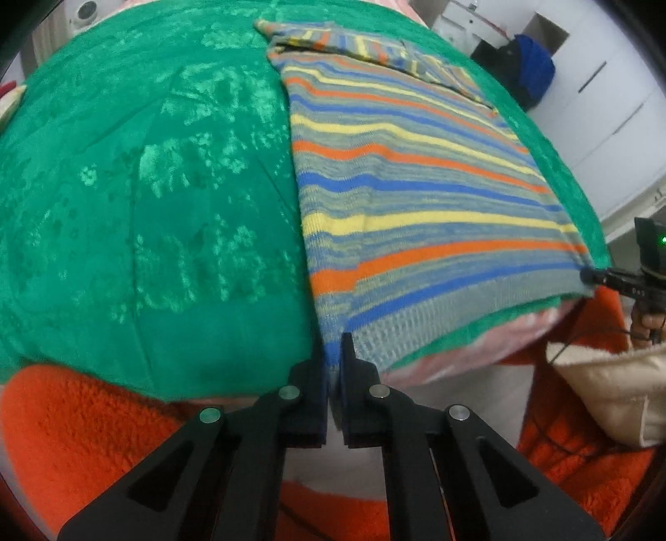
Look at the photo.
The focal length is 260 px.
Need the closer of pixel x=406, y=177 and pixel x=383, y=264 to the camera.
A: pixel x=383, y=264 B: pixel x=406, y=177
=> A
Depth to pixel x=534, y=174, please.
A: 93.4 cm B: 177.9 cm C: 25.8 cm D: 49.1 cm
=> C
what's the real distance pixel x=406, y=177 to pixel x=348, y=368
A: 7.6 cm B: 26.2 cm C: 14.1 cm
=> C
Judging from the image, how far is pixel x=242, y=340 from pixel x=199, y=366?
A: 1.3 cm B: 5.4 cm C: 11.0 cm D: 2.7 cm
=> D
